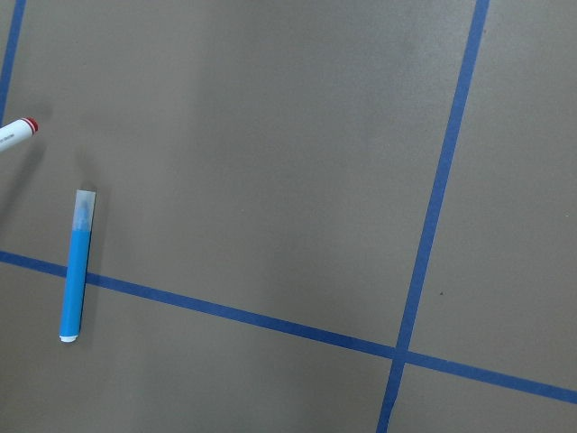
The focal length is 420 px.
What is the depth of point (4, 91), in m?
0.381
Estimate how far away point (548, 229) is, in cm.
33.1
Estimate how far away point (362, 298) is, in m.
0.345
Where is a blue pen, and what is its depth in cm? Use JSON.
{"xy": [76, 267], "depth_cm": 36.0}
